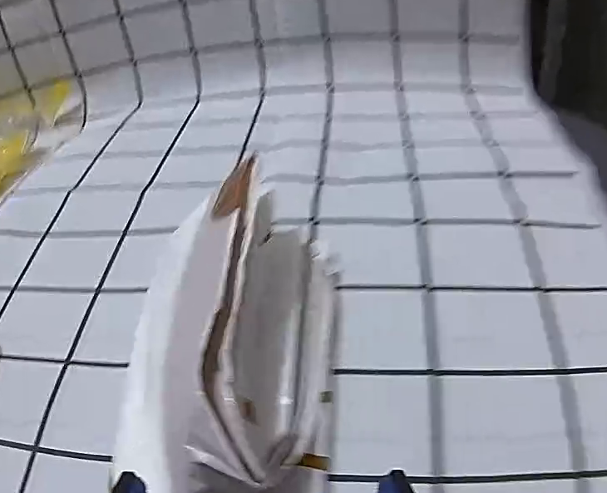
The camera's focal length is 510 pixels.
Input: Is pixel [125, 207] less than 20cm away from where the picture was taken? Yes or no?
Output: No.
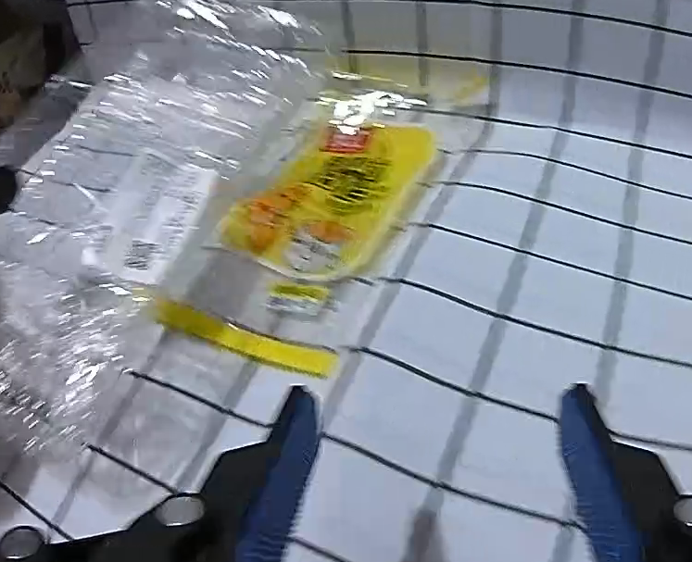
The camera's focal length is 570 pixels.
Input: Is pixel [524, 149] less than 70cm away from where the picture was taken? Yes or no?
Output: Yes.
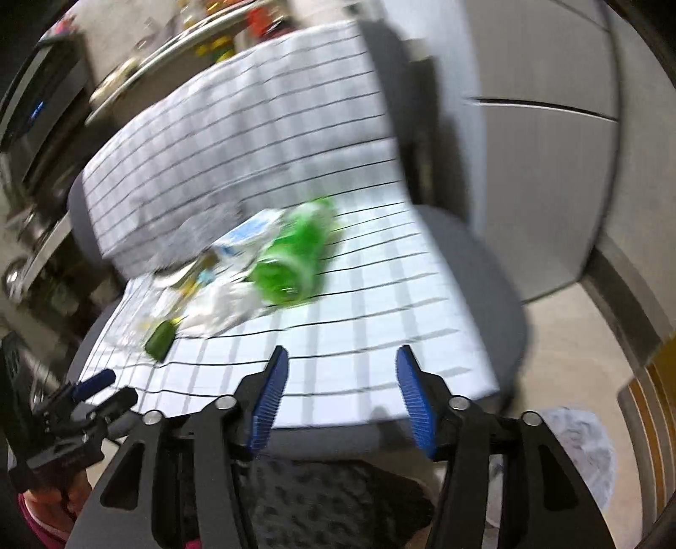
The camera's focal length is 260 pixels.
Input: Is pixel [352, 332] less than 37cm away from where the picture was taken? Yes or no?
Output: Yes.
